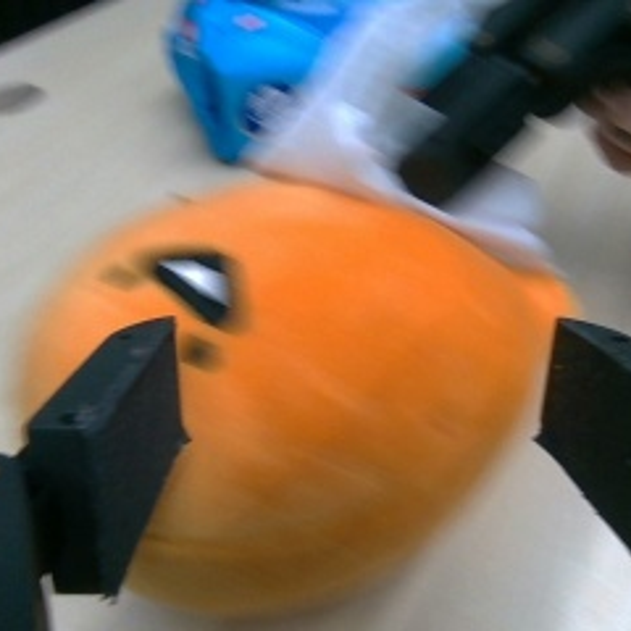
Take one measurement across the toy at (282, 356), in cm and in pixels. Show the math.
Physical size ≈ 9.9 cm
Endpoints: (167, 598), (358, 200)
Size in pixels = √((358 − 167)² + (598 − 200)²) = 441 px
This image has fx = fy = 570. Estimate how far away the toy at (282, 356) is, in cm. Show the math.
Distance from the camera = focal length × physical size / size in pixels = 570 × 9.9 / 441 = 12.8 cm
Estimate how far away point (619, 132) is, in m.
0.198
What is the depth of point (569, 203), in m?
0.294
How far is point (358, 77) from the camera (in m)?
0.146
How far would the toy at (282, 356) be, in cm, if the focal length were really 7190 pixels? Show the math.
Distance from the camera = focal length × physical size / size in pixels = 7190 × 9.9 / 441 = 161.4 cm
